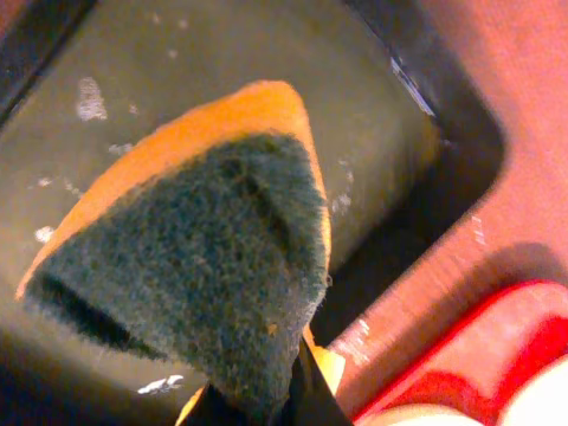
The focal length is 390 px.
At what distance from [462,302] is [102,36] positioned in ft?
0.843

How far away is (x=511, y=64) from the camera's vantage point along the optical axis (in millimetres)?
202

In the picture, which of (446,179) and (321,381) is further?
(446,179)

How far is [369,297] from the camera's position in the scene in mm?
198

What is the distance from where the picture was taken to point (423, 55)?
18.3cm

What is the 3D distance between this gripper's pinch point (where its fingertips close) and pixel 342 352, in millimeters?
170

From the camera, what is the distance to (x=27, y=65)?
14.4 centimetres

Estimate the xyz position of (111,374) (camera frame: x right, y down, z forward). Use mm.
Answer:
(-95, 89, 206)

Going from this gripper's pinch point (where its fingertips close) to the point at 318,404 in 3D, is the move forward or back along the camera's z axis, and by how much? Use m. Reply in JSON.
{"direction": "back", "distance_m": 0.035}

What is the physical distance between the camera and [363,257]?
215 mm

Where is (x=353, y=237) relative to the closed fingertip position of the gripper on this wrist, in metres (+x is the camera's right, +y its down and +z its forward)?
(0.042, -0.021, 0.118)

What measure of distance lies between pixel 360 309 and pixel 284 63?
0.125 metres

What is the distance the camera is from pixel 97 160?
0.163 metres

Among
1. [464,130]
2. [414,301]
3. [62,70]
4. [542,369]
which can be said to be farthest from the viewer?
[542,369]

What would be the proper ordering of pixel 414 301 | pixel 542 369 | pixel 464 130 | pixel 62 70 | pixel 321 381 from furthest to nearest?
1. pixel 542 369
2. pixel 414 301
3. pixel 464 130
4. pixel 62 70
5. pixel 321 381

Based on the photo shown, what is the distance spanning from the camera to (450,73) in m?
0.171

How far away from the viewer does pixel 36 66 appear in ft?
0.474

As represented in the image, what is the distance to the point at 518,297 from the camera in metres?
0.268

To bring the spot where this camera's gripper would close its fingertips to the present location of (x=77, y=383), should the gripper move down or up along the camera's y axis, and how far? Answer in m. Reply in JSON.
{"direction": "down", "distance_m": 0.059}

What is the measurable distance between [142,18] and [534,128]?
0.696 feet

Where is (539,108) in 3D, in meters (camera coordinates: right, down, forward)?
(0.141, -0.058, 0.216)

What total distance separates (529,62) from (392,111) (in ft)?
0.267

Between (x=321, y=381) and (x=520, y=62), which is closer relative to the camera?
(x=321, y=381)

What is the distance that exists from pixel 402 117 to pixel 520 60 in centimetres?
7.1

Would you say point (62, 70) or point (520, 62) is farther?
point (520, 62)

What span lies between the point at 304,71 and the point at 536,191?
0.551 ft

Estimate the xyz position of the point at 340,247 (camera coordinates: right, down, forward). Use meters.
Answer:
(0.031, 0.019, 0.214)
